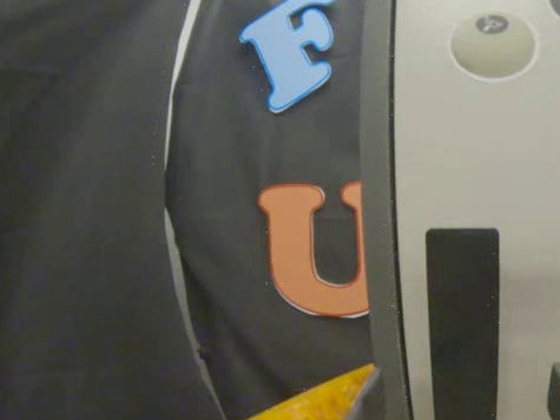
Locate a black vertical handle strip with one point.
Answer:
[462,346]

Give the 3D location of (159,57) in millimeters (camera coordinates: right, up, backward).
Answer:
(-404, 476, -977)

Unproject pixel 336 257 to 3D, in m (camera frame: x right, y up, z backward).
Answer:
(0.117, -0.114, -0.787)

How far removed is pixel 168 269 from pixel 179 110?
48.8 centimetres

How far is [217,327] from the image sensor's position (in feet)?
3.169

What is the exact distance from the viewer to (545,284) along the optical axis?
0.460 feet

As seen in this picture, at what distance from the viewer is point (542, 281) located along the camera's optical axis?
0.462 ft

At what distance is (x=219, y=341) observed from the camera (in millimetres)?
967

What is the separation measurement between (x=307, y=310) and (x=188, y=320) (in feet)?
1.269

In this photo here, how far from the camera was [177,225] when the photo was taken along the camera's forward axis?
1.026m

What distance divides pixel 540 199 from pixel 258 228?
77.2 cm

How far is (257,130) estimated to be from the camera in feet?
3.014

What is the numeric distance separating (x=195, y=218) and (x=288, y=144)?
1.095 feet

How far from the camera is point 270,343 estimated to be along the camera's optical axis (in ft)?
2.851

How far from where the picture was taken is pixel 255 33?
965mm
